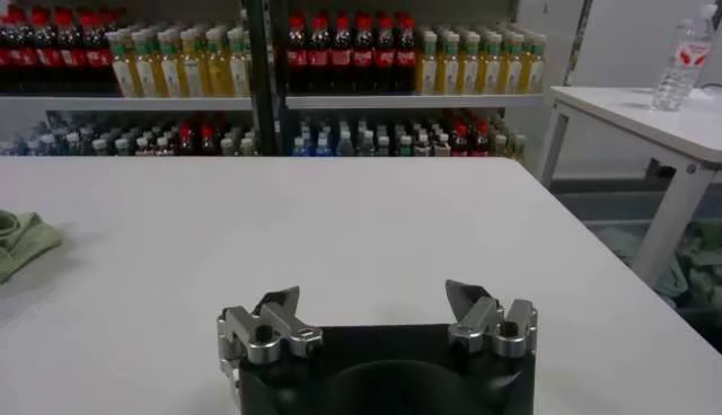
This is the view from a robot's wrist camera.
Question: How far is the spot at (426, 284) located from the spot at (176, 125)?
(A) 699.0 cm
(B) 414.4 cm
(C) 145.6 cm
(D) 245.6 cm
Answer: (C) 145.6 cm

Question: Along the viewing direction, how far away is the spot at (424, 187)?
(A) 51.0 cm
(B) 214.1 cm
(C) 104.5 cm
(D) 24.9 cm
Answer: (A) 51.0 cm

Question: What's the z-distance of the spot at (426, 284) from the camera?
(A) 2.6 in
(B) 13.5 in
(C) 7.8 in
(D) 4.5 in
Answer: (B) 13.5 in

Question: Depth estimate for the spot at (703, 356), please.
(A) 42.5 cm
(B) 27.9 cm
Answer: (B) 27.9 cm

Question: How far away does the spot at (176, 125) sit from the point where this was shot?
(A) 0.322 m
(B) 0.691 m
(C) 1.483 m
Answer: (C) 1.483 m

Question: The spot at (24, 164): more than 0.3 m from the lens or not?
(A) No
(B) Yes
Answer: (B) Yes

